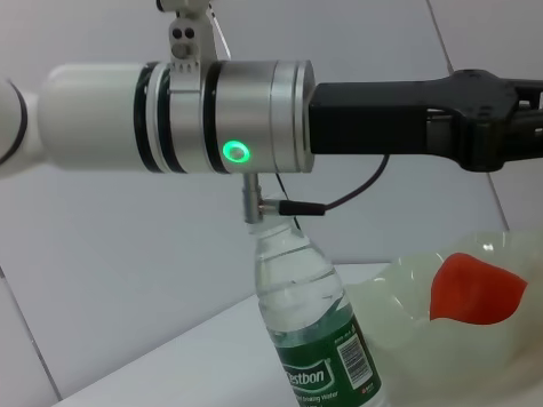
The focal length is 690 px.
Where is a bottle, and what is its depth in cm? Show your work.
Location: (305, 308)
Endpoints: (275, 346), (353, 314)
Span in the image = sqrt((353 - 275)**2 + (346 - 314)**2) = 84 px
Actual span ~ 5.6 cm
Depth = focal length * actual span / span in the image = 690 * 5.6 / 84 = 46.0 cm
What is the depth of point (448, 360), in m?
0.479
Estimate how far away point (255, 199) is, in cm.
43.5
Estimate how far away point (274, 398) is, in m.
0.594
